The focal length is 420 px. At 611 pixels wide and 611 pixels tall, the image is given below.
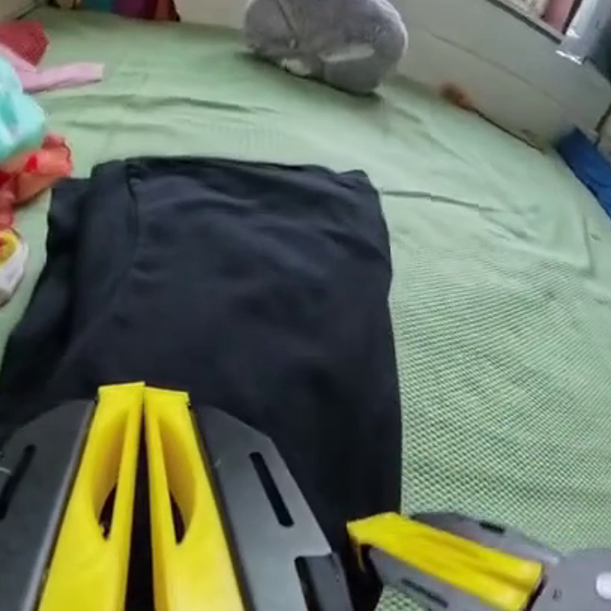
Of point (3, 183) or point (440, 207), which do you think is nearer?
point (3, 183)

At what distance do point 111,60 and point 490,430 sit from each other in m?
1.247

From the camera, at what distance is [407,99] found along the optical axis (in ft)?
5.107

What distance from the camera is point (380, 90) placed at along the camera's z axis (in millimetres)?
1517

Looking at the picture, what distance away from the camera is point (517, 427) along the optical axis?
569 mm

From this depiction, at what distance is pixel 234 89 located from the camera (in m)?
1.065

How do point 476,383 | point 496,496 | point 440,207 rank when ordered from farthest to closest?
point 440,207, point 476,383, point 496,496

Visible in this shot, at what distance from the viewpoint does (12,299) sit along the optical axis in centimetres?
40.8

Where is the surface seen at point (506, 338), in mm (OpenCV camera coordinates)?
(339, 38, 696)

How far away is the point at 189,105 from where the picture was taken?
90.7 centimetres

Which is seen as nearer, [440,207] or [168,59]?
[440,207]

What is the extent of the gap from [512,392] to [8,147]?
0.779 meters

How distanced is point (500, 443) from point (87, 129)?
0.873 metres

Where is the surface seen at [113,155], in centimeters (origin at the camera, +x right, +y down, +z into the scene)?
(-31.9, -28.5, 69.3)

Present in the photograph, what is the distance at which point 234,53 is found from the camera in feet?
4.394

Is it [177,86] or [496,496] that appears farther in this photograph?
[177,86]

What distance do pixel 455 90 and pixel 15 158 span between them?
1870 mm

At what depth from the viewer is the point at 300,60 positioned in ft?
4.271

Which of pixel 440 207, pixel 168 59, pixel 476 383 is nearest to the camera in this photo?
pixel 476 383

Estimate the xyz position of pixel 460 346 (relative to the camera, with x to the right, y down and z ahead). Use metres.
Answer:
(0.232, 0.050, 0.632)

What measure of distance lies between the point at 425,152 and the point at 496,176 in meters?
0.278

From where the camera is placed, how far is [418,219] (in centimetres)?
83.7

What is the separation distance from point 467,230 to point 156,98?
721 millimetres
